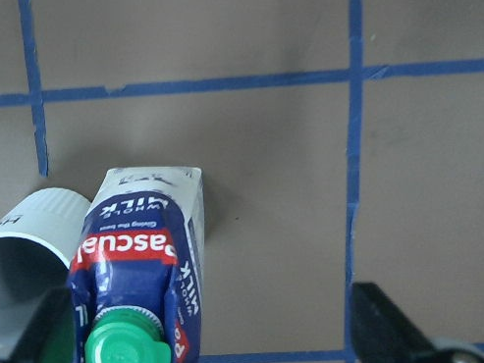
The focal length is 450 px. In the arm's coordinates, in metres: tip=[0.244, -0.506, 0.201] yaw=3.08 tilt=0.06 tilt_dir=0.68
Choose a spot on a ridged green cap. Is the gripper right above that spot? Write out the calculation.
Ridged green cap: at (126, 338)
Going straight down, the gripper lands at: (203, 169)
Offset right in the image ≈ -0.033 m
Offset up in the image ≈ -0.023 m
Image right, in the arm's axes = (cos(yaw), sin(yaw)) = (cos(3.08), sin(3.08)) = (-0.998, 0.062)
Image up, in the arm's axes = (-sin(yaw), cos(yaw)) = (-0.062, -0.998)
Move = offset right × image right + offset up × image up = -0.033 × (-0.998, 0.062) + (-0.023) × (-0.062, -0.998) = (0.034, 0.021) m
Goal = tip + move = (0.244, -0.506) + (0.034, 0.021) = (0.278, -0.485) m
Distance to move = √(0.034² + 0.021²) = 0.040 m
Lined up (within 0.02 m)? 0.040 ≥ 0.02, so no
